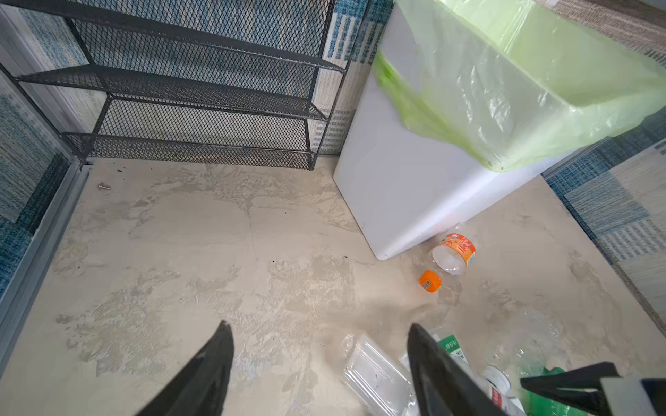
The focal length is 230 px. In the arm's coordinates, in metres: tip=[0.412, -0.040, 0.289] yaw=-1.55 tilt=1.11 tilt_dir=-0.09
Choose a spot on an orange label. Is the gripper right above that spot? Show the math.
Orange label: at (456, 241)
Where the gripper would land: (273, 368)
Offset right in the picture: about 0.301 m
Offset up in the picture: about 0.176 m
Picture right, in the arm's axes = (cos(yaw), sin(yaw)) = (cos(-1.55), sin(-1.55)) = (0.021, -1.000)
Picture up, in the arm's axes = (-sin(yaw), cos(yaw)) = (1.000, 0.021)
Move = offset right * picture right + offset up * picture up = 0.301 * (0.021, -1.000) + 0.176 * (1.000, 0.021) = (0.182, -0.297) m
Target = tip + move = (0.412, -0.040) + (0.182, -0.297) = (0.594, -0.337) m
Distance to move = sqrt(0.182^2 + (-0.297)^2) = 0.348 m
Lined up (within 0.02 m)? 0.348 >= 0.02, so no
